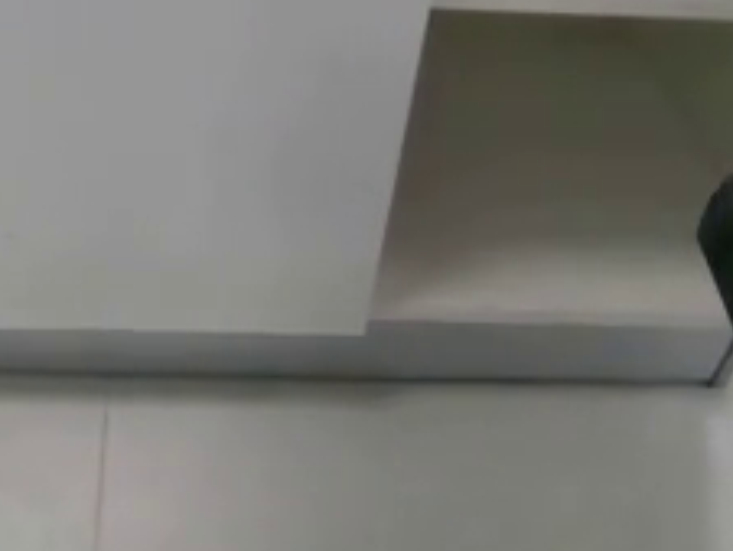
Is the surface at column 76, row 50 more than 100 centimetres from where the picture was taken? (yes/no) no
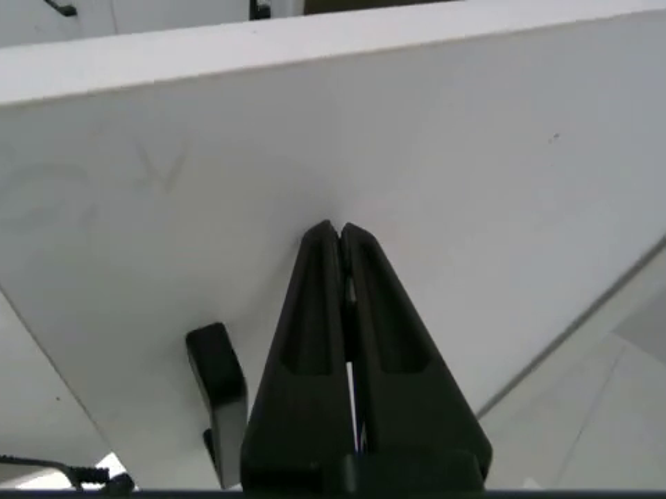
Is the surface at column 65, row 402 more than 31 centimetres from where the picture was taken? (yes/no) yes
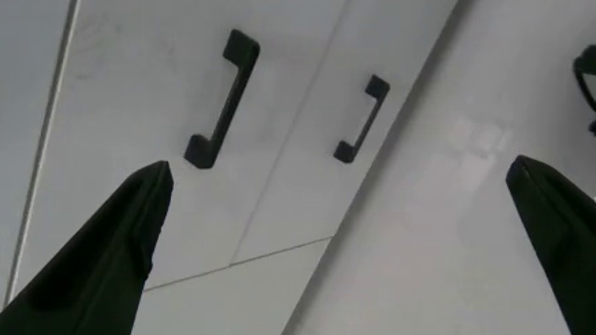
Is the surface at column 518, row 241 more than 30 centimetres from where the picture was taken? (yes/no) yes
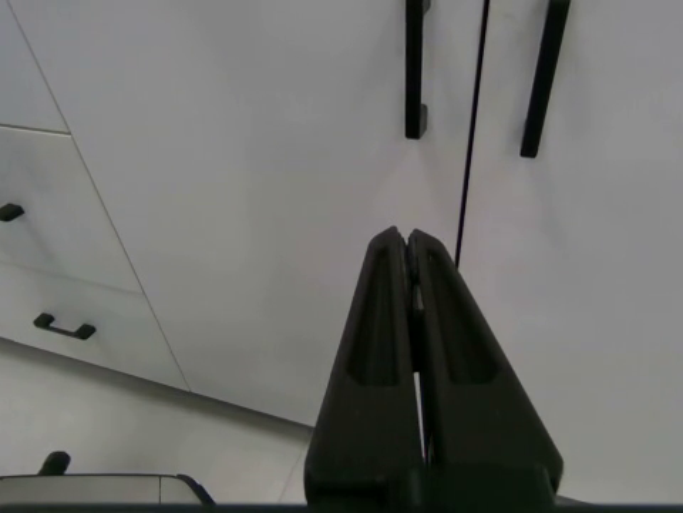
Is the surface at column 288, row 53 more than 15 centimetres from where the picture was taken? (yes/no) yes
